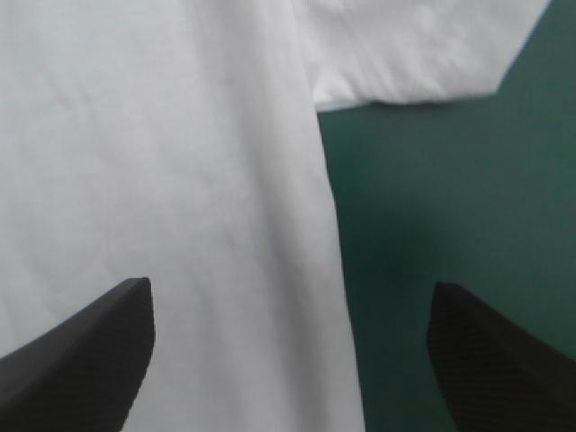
Prompt: What's the end-effector-frame vertical offset between the gripper's line and the sleeve at pixel (414, 54)?
Response: Up 6.4cm.

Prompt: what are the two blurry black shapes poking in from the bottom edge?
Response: the gripper's fingers

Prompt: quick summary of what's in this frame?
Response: A white piece of fabric, apparently a garment with a sleeve sticking out, lies on a dark green surface with two black gripper fingers in front.

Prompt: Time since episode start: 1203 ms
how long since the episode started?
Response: It has been 1203 ms since the episode started.

Prompt: How far ahead of your fingertips is the sleeve at pixel (414, 54), counting only the way the gripper faces?
Response: 6.5cm.

Prompt: In the left-right direction, how far is the sleeve at pixel (414, 54) from the fingers?
Response: Right 4.4cm.

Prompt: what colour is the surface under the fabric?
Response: The surface is dark green.

